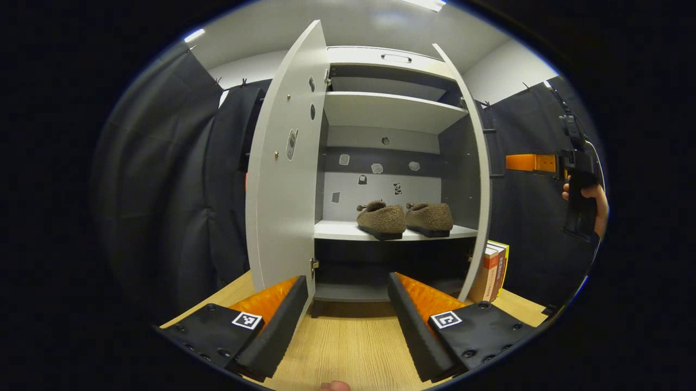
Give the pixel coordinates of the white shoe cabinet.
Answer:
[389, 111]

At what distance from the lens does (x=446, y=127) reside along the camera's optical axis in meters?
0.576

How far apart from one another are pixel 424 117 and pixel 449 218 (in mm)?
430

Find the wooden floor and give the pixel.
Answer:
(348, 347)

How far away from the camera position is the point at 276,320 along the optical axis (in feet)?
0.234

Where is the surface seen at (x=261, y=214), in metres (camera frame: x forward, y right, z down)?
(0.172, -0.091, 0.022)

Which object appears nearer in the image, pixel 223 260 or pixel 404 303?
pixel 404 303

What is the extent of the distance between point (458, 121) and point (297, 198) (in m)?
0.630

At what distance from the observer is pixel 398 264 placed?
2.279 ft

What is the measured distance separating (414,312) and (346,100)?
0.605 meters

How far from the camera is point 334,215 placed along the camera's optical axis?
0.711m

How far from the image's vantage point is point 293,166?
0.266 meters

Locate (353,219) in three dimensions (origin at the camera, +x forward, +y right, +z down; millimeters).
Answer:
(705, 28, 105)

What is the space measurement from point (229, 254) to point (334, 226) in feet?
2.519

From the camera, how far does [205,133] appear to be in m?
0.686

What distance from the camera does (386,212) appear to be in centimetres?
37.2

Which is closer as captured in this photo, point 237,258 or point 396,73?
point 396,73

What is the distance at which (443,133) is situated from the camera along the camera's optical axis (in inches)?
24.31

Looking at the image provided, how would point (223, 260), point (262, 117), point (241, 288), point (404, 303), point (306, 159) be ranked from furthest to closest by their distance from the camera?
point (223, 260) > point (241, 288) > point (306, 159) > point (262, 117) > point (404, 303)
